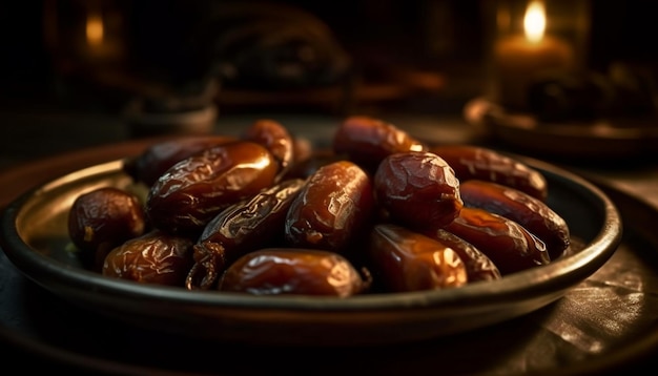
Work out how far the pile of dried dates located at x=316, y=212 is from the date fruit located at x=293, y=273. Answer: Looks like 0.032 m.
wondering how long the pile of dried dates located at x=316, y=212 is Answer: Maybe 0.159 m.
How long would the date fruit located at x=293, y=273 be if I held it up to a ruler? Answer: It's about 0.041 m long.
Find the depth of the pile of dried dates located at x=316, y=212. Answer: I'd estimate 0.326 m.
